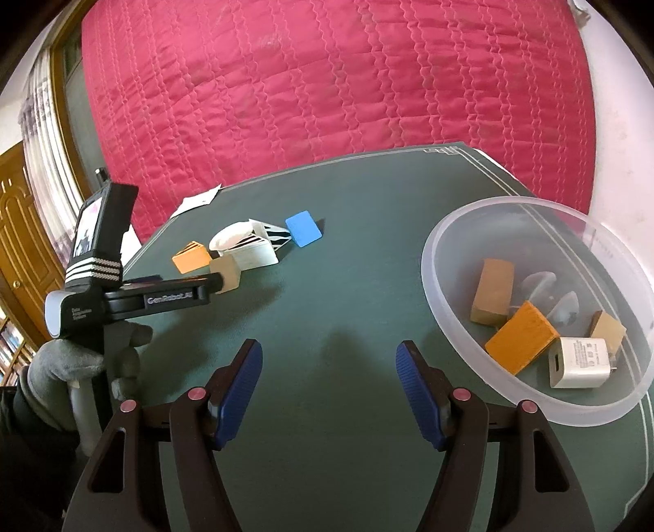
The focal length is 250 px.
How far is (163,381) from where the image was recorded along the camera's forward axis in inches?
6.91

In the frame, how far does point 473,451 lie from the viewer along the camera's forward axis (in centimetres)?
4.5

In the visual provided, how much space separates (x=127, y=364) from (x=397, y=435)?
0.679 ft

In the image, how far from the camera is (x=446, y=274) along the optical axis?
0.17 meters

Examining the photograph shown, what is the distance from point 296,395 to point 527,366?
0.499 feet

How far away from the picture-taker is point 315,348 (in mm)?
175

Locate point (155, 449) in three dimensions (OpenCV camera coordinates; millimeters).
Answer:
(-59, 59, 55)

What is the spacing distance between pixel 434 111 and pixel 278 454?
65.8cm

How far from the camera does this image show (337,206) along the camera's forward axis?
1.142 ft

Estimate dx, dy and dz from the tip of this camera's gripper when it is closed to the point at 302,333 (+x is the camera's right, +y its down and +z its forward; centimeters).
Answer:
(-2.1, 0.6, 5.9)

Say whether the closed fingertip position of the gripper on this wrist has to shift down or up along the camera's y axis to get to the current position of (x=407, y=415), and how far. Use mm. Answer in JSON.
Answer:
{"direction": "down", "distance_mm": 41}

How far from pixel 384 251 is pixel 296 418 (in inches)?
6.73

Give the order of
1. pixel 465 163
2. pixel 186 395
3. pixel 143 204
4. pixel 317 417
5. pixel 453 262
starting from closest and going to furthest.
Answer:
pixel 186 395
pixel 317 417
pixel 453 262
pixel 465 163
pixel 143 204

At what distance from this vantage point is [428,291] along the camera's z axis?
0.478 feet

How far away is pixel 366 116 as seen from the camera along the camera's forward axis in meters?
0.50

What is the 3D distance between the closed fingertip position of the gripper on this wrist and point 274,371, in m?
0.06

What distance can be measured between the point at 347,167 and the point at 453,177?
0.714ft

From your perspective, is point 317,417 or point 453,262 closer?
point 317,417

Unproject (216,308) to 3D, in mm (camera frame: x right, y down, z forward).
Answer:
(-113, 32, 237)

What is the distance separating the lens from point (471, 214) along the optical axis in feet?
0.66

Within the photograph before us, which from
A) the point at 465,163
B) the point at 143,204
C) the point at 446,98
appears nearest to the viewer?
the point at 465,163

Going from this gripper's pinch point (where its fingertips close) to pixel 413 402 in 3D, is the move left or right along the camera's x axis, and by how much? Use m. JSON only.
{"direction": "right", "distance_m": 0.031}

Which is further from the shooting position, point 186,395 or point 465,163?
point 465,163

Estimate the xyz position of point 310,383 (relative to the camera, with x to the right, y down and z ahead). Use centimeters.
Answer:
(-1.1, 6.9, 15.4)

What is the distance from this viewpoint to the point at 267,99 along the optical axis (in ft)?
1.62

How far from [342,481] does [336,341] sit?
9.8 cm

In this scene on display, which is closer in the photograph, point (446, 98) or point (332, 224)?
point (332, 224)
